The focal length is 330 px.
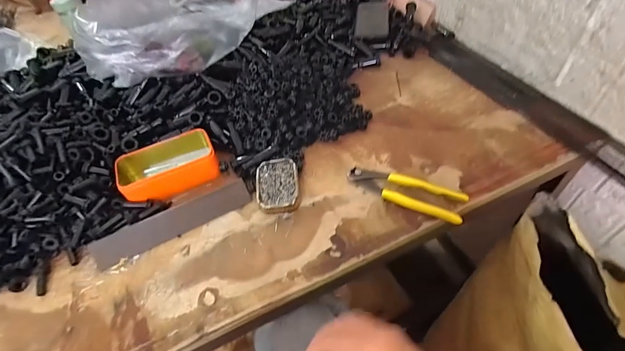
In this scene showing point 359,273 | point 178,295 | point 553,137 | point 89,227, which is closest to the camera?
point 178,295

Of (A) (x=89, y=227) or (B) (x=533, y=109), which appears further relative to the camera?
(B) (x=533, y=109)

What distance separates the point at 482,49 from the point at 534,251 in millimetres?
413

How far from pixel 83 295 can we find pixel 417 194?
46.1 centimetres

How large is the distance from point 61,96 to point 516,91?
82.8cm

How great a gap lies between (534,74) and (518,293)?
37.0cm

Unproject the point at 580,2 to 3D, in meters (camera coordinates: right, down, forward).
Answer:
(0.384, -0.249, 0.470)

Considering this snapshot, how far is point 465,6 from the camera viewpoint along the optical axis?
64.9 centimetres

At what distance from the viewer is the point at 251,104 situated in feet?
1.87

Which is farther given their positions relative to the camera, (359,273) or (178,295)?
(359,273)

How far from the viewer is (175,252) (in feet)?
1.45

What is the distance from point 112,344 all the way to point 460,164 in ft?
1.69

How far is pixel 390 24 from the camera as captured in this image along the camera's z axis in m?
0.71

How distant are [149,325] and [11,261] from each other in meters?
0.22

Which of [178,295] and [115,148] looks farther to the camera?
[115,148]

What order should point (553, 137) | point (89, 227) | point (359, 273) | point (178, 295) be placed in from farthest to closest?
point (359, 273) → point (553, 137) → point (89, 227) → point (178, 295)

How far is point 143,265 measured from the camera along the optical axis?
435 mm

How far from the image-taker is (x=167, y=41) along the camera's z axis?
21.55 inches

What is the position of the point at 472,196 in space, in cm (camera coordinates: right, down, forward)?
(22.4, 2.9, 45.6)

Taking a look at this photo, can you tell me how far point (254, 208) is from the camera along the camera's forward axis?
484 mm

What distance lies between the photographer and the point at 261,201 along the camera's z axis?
46.5cm

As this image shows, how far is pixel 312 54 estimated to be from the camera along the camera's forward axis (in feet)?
2.20

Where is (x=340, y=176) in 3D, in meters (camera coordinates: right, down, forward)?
(0.043, 0.001, 0.504)
